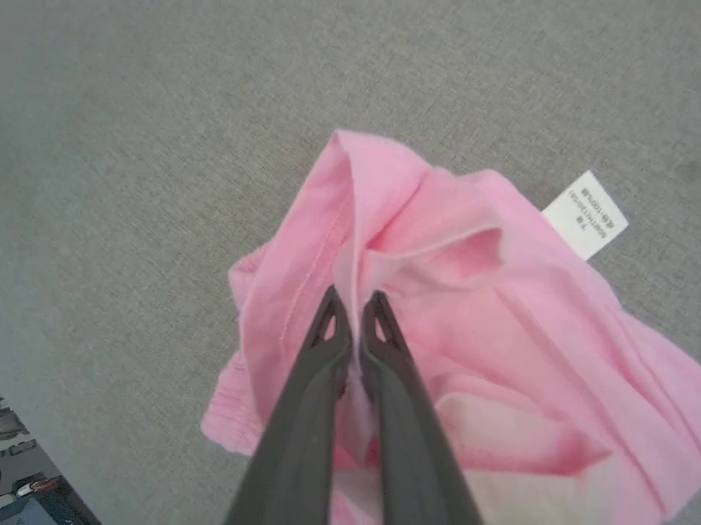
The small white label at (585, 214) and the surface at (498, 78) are 0.076 metres apart.
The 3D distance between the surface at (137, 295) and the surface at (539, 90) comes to 0.222 metres.
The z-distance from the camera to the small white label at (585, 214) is 0.153 metres.
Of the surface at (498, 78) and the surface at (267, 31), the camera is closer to the surface at (498, 78).
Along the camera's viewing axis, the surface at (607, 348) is 0.129 metres out.
